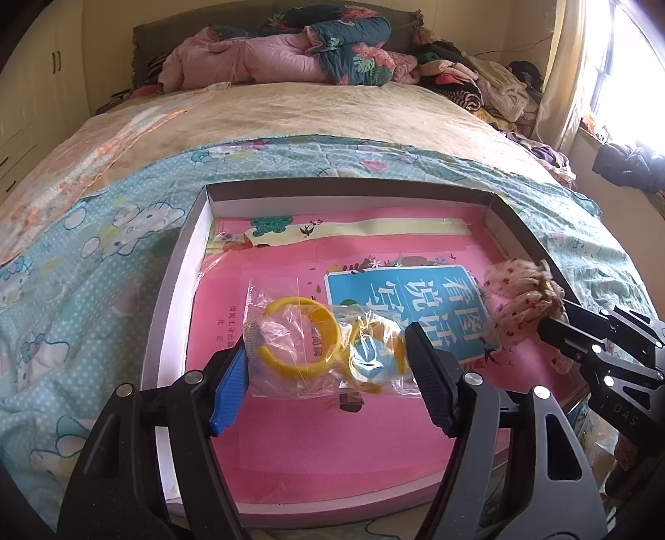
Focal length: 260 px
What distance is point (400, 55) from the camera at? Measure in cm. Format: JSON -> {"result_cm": 117.6}
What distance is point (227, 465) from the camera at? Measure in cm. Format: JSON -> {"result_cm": 9.3}
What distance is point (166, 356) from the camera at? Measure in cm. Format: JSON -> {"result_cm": 10.9}
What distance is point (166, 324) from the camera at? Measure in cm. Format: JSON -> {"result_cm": 11.7}
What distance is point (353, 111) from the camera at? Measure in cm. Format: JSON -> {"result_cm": 49.9}
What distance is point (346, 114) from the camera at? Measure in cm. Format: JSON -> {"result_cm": 48.1}
